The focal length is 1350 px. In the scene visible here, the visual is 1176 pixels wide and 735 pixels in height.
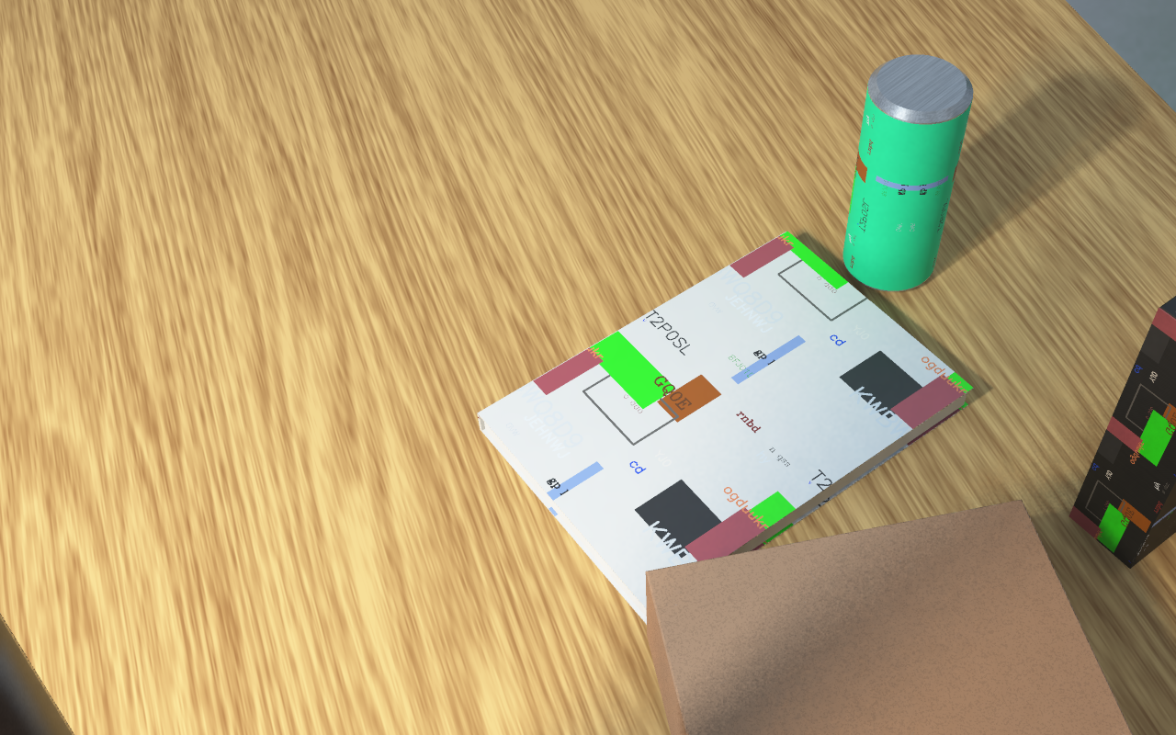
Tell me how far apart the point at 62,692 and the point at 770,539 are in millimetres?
350

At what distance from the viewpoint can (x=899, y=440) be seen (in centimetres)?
70.2

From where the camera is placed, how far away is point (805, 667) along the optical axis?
56.7 cm

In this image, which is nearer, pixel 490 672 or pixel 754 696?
pixel 754 696

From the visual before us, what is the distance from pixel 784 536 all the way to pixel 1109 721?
0.18 metres

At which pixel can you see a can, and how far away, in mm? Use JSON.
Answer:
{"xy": [905, 170], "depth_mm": 702}

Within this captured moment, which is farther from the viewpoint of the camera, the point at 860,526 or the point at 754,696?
the point at 860,526

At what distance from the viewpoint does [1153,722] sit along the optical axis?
611 mm

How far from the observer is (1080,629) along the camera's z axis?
572mm

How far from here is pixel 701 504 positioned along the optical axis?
67.5 cm

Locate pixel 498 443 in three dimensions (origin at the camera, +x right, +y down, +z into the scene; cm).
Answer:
(-4.8, 4.0, 72.1)

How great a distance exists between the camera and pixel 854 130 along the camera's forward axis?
0.87m

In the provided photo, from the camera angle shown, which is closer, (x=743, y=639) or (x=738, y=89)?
(x=743, y=639)

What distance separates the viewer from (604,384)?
72.6cm

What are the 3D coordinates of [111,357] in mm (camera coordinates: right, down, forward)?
(-273, -6, 774)

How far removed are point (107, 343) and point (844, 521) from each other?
429mm

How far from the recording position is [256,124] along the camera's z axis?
0.90 meters

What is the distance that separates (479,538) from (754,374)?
0.17 meters
